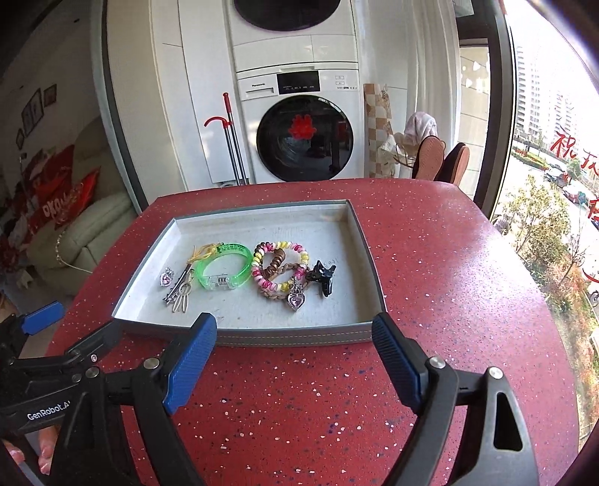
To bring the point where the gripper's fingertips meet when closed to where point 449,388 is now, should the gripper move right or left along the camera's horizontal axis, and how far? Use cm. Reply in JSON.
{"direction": "right", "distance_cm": 5.1}

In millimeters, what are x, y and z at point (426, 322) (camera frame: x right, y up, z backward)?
(136, -69, -200)

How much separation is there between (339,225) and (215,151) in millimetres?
1070

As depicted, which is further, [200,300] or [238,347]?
[200,300]

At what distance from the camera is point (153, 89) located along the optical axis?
62.7 centimetres

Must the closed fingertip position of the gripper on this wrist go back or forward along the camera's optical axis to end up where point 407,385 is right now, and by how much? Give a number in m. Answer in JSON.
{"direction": "back", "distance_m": 0.063}

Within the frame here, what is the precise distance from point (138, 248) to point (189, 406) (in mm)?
321

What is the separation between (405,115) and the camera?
1.001 metres

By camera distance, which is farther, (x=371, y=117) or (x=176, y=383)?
(x=371, y=117)

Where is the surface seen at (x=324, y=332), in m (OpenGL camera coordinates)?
(0.026, -0.063, -0.179)

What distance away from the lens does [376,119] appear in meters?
1.003

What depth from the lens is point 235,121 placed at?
39.75 inches

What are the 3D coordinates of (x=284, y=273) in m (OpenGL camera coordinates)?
(-0.010, -0.022, -0.268)

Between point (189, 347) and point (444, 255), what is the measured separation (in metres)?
0.313

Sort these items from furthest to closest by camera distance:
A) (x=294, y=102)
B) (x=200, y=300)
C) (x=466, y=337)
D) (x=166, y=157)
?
1. (x=294, y=102)
2. (x=166, y=157)
3. (x=200, y=300)
4. (x=466, y=337)

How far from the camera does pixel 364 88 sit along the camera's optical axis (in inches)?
35.62

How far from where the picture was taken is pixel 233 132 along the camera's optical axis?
867 mm

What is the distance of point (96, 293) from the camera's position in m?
0.282

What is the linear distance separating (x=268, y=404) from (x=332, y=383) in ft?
0.186

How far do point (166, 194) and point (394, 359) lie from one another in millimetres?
1151

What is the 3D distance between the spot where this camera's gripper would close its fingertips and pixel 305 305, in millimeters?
105

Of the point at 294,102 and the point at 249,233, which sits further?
the point at 294,102

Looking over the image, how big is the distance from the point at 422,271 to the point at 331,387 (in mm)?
177

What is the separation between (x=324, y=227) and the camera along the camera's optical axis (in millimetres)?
336

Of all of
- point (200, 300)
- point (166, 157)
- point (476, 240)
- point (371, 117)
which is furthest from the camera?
point (371, 117)

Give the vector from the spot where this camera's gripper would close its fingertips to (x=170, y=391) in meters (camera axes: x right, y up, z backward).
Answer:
(-0.043, -0.010, 0.069)

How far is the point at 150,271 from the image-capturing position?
0.925 ft
